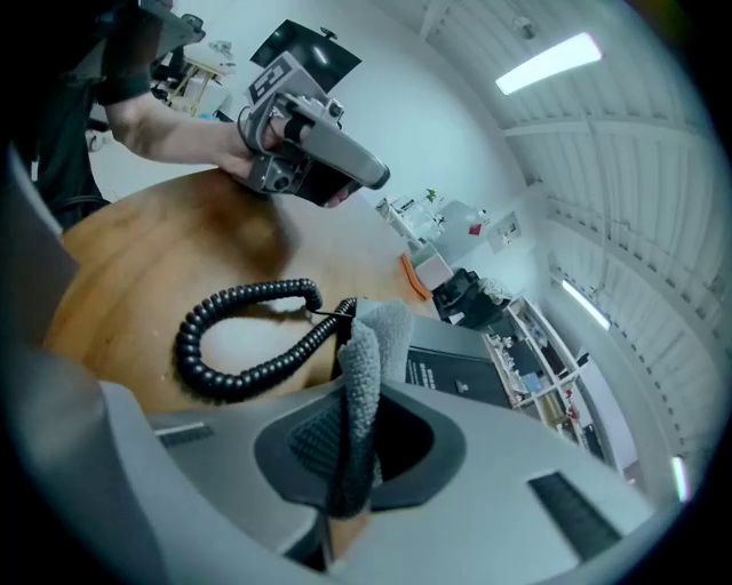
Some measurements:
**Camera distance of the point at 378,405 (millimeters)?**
Looks like 83 mm.

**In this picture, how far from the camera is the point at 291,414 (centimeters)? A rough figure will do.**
Roughly 6 cm.

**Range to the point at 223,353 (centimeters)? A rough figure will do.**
I'd say 8 cm.

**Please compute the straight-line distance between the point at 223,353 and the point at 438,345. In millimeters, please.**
Close to 182 mm.

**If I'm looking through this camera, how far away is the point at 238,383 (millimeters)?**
Roughly 74 mm.

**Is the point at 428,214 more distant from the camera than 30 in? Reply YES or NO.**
YES

